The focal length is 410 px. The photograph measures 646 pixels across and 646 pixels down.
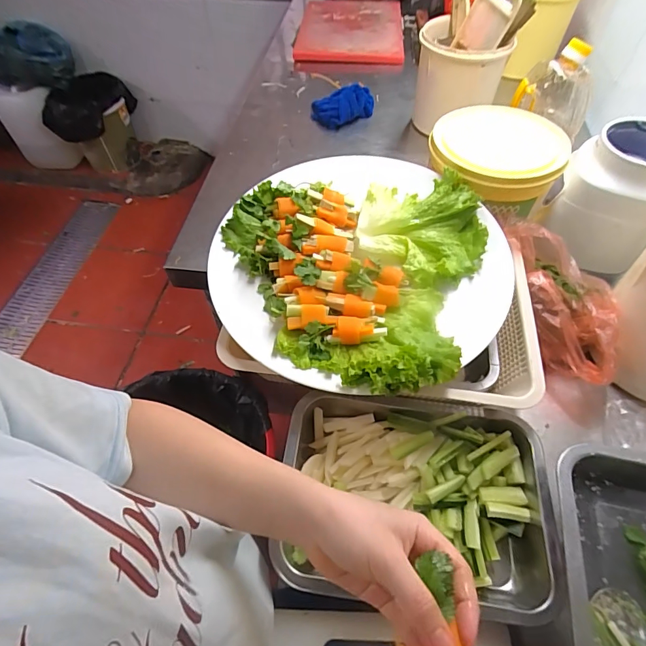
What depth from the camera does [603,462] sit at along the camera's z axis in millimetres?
392

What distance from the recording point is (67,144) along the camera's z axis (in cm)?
196.7

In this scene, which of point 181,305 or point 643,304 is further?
point 181,305

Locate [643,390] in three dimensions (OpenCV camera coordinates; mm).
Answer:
(383, 80, 490)

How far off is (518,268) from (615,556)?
299 mm

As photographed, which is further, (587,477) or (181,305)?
(181,305)

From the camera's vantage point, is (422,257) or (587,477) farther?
(422,257)

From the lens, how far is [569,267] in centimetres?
51.9

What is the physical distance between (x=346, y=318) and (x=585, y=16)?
48.55 inches

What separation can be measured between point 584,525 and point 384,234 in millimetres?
365

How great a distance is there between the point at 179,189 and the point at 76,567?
2240 mm

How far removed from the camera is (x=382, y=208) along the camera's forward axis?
0.526 m

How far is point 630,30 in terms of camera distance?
1113 millimetres

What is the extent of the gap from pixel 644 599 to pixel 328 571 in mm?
281

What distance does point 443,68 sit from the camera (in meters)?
0.816

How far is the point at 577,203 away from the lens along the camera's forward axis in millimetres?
598

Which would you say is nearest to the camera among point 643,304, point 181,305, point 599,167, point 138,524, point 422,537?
point 138,524

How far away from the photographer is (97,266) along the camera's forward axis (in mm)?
1843

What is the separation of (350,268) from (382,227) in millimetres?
87

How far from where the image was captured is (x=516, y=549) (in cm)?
42.4

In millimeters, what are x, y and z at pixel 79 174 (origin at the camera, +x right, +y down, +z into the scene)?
(-1273, -774, 2137)

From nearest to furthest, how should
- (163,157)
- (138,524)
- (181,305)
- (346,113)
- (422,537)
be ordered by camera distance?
(138,524) < (422,537) < (346,113) < (181,305) < (163,157)

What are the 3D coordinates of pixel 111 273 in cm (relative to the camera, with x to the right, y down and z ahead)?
(-94.4, -22.0, 182.5)
